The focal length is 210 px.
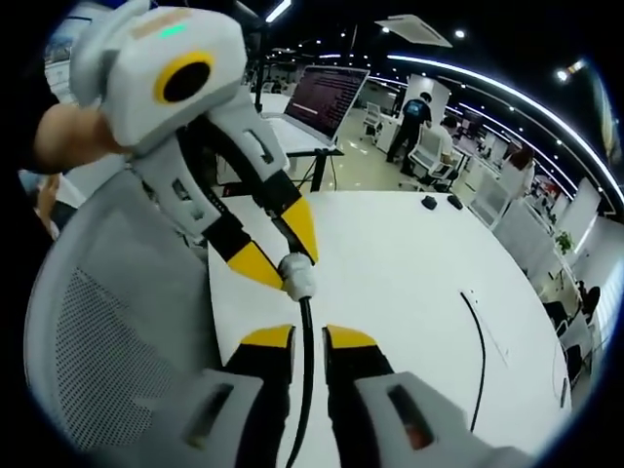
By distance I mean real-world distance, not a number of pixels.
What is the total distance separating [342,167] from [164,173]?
9.306ft

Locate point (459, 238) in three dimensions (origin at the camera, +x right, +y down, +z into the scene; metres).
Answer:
(0.535, 0.006, 0.607)

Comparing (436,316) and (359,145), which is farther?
(359,145)

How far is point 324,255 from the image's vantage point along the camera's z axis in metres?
0.425

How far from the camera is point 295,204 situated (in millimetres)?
125

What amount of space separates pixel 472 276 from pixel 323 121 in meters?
0.628

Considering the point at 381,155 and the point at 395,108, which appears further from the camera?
the point at 395,108

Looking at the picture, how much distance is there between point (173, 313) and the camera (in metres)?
0.212

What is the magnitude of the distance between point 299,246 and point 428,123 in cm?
314.0

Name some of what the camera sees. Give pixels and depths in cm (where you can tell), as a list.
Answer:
- cable (305, 341)
- gland (297, 276): 12.4 cm

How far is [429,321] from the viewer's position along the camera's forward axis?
13.56 inches

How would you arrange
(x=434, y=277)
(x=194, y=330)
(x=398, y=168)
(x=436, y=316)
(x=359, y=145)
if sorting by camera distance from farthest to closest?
(x=359, y=145) > (x=398, y=168) > (x=434, y=277) > (x=436, y=316) > (x=194, y=330)

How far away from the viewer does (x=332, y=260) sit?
42.1 centimetres

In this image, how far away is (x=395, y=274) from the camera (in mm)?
424

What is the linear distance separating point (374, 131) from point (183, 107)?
4442mm

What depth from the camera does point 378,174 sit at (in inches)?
110.27

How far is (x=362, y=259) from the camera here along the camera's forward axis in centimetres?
43.8

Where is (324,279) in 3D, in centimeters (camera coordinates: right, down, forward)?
(2.3, 8.0, 38.2)
